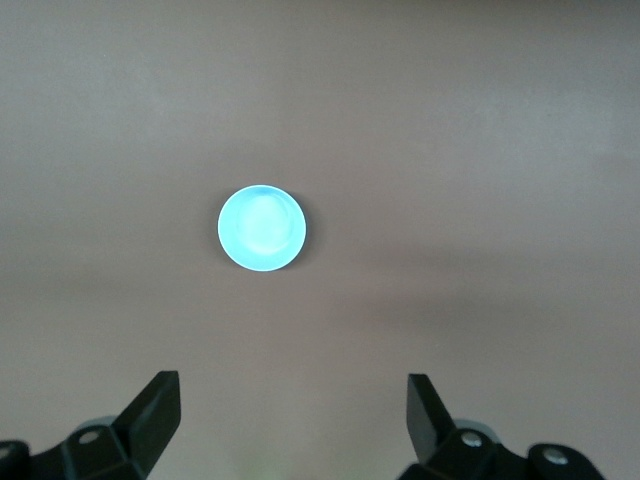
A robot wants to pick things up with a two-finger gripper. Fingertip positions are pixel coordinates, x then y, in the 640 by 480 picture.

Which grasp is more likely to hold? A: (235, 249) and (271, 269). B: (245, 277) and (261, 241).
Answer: B

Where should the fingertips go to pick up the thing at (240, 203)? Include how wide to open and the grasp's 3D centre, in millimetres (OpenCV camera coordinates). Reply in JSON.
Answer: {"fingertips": [[252, 238], [258, 276]], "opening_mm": 58, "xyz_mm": [-99, 23, 571]}

